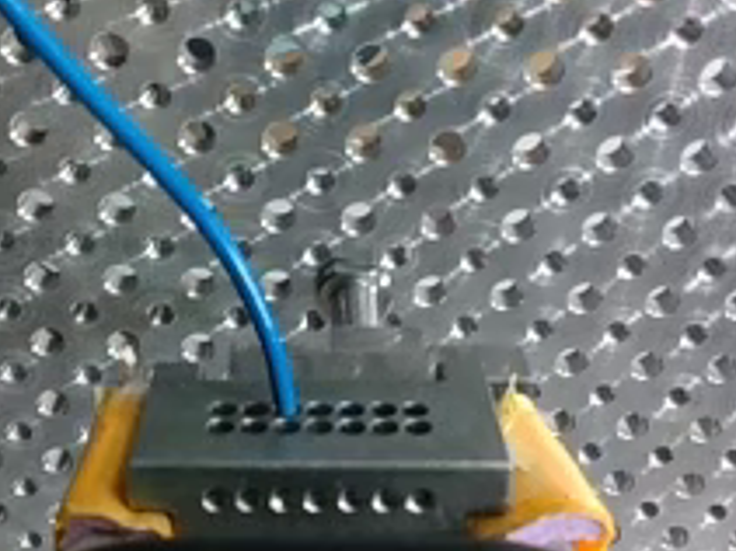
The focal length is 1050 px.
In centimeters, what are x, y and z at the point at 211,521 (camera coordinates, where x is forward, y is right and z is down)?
(12.1, -1.8, 2.8)

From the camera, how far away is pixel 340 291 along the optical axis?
0.890ft

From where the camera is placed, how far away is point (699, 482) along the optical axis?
313mm

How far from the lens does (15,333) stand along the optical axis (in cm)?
27.5

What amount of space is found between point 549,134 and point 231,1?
8.1cm

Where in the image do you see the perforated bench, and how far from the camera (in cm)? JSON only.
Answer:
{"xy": [692, 179], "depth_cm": 26.3}

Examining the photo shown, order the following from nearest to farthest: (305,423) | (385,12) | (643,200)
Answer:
(305,423), (385,12), (643,200)

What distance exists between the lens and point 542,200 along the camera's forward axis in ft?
0.865

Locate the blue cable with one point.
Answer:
[88, 92]

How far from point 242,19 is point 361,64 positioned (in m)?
0.029

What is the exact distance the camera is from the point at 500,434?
0.404 ft

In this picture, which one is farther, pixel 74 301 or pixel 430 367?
pixel 74 301

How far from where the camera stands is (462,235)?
0.877ft

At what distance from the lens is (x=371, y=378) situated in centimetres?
13.2

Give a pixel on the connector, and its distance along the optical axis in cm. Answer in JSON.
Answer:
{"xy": [322, 441], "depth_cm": 12.1}

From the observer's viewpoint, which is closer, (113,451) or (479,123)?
(113,451)

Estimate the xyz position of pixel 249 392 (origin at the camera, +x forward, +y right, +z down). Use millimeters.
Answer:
(130, -15, 15)

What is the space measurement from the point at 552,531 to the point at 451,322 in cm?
16.0

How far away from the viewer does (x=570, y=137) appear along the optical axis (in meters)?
0.256

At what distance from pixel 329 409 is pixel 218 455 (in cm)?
1.5
